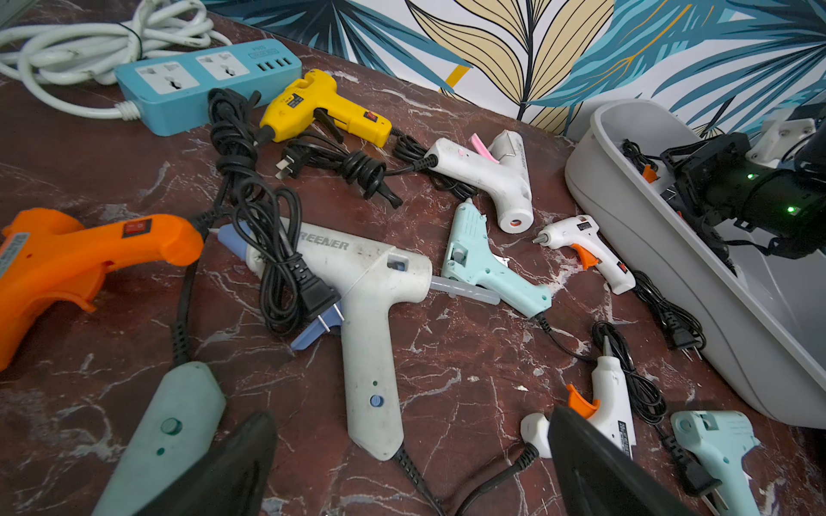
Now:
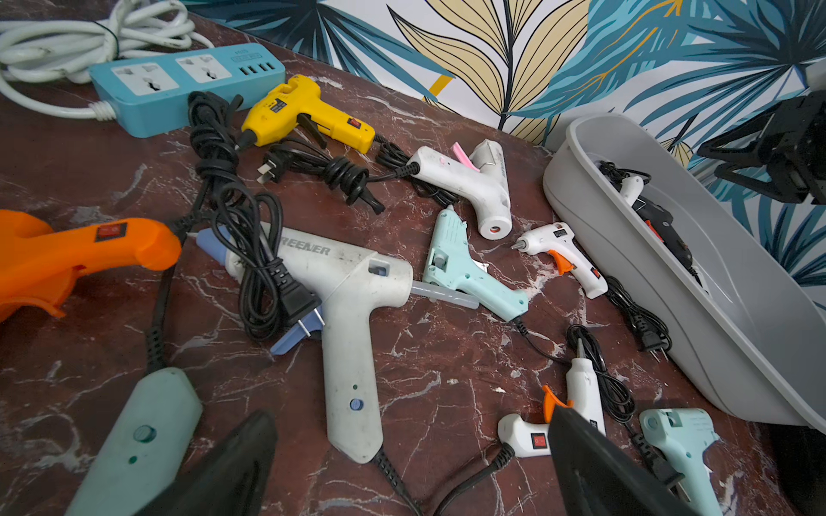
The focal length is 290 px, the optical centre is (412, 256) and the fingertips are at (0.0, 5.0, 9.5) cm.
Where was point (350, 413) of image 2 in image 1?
[370, 409]
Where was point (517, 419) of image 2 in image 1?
[541, 418]
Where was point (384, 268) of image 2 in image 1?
[402, 263]
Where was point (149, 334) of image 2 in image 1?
[174, 328]
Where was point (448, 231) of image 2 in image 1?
[467, 224]
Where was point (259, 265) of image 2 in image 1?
[279, 260]
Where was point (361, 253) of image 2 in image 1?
[379, 247]
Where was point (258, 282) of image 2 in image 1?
[278, 277]
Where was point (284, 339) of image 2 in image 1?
[304, 334]
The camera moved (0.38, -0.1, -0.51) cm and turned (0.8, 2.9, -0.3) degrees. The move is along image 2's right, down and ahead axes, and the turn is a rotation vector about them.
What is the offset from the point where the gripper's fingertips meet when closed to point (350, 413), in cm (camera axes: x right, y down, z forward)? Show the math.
In image 1: (370, 409)
Lens distortion: small
With the camera's turn undone = (370, 409) rotated by (-0.8, -2.9, 0.3) degrees = (354, 415)
Shift in x = 354 - 350 = 4 px, too small to triangulate
Depth ≈ 19.1 cm
Right of the camera ≈ -4.1 cm
Down from the camera ≈ 9.7 cm
From the fingertips = (right, down, depth) - fingertips = (-4.1, 9.7, 19.1) - (0.0, 5.0, 9.5) = (-4.1, 4.7, 9.6) cm
Would closing now pinch that exact spot? no
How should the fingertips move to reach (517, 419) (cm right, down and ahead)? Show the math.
In image 1: (541, 418)
Lens distortion: small
With the camera's turn undone = (541, 418) rotated by (-0.8, -2.9, 0.3) degrees = (524, 421)
Shift in x = 524 - 517 = 7 px, too small to triangulate
Depth ≈ 24.1 cm
Right of the camera ≈ 8.8 cm
Down from the camera ≈ 12.7 cm
From the fingertips = (right, down, depth) - fingertips = (8.8, 12.7, 24.1) - (0.0, 5.0, 9.5) = (8.8, 7.7, 14.6) cm
Would closing now pinch that exact spot? no
